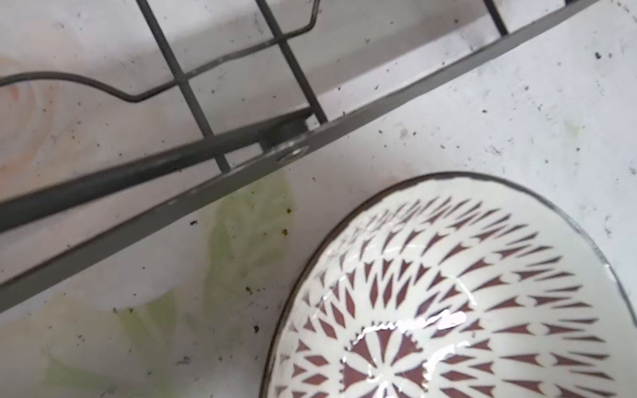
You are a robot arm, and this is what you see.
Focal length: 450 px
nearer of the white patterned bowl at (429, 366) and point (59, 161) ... point (59, 161)
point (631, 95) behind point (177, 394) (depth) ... 109 mm
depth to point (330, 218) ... 174 mm
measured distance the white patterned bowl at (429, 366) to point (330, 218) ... 59 mm
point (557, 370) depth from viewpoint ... 157 mm
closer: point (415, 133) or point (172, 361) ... point (172, 361)
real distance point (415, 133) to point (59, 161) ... 135 mm
